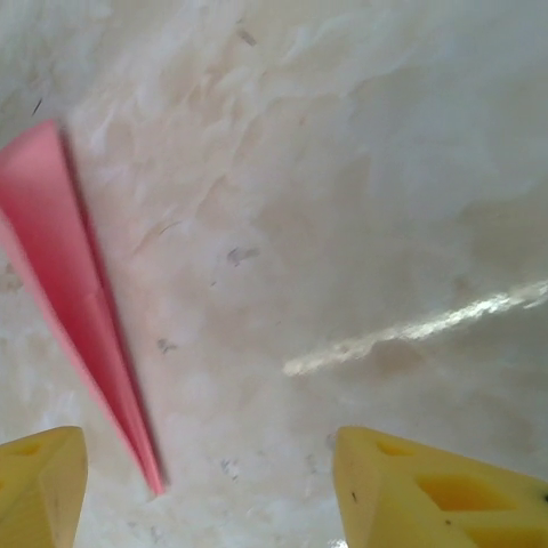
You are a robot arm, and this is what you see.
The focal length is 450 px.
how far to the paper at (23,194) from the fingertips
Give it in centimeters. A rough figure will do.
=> 20
